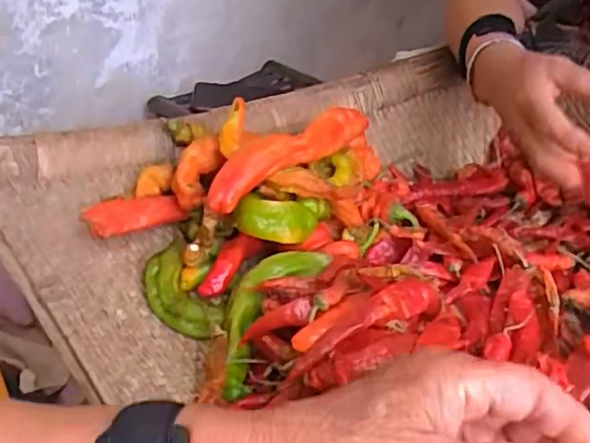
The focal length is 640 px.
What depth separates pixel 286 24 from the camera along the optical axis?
1.112 metres

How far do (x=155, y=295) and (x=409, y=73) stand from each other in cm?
34.0

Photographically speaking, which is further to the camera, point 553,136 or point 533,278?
point 533,278

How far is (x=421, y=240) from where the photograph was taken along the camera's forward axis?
0.530m

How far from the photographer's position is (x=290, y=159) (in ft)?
1.568

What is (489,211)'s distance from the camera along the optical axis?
58.1 centimetres

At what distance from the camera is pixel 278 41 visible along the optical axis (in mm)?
1103

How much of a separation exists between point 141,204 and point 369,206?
0.646 ft

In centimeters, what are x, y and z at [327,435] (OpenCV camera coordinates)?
(1.1, 7.4, 23.5)

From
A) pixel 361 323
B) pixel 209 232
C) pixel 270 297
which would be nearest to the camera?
pixel 361 323

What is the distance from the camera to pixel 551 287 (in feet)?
1.484

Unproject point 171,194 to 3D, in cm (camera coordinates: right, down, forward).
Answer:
(-9.9, -2.2, 51.0)

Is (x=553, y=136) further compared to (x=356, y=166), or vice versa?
(x=356, y=166)

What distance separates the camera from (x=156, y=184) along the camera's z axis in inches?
20.18

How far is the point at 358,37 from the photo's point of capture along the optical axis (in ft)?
4.056

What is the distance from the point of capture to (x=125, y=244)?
50.7cm

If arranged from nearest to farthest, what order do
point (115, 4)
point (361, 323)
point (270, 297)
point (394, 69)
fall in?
point (361, 323), point (270, 297), point (394, 69), point (115, 4)

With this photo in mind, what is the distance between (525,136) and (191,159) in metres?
0.252

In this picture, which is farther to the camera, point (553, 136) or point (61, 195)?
point (61, 195)

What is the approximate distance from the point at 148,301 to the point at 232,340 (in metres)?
0.078

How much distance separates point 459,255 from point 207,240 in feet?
0.652

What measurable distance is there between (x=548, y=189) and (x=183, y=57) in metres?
0.626

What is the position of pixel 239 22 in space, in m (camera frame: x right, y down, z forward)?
(-0.092, -0.326, 1.025)
